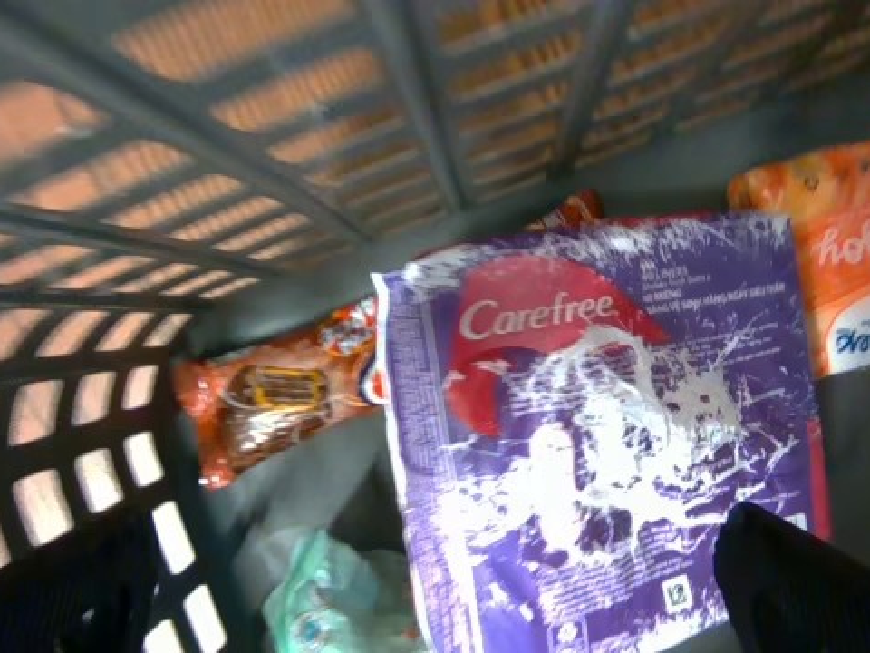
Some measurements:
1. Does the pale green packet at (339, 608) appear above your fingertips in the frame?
no
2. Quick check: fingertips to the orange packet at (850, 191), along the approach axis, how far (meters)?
0.118 meters
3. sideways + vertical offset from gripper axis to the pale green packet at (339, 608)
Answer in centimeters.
3.2 centimeters left; 10.8 centimeters down
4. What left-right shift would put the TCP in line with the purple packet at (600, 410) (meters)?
0.041 meters right
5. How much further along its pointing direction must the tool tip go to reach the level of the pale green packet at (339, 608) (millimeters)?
71 millimeters
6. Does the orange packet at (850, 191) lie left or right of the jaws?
right
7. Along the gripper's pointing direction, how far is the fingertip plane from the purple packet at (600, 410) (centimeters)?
4.9 centimeters
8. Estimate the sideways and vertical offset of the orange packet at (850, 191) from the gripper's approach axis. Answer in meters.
0.135 meters right; 0.029 meters up
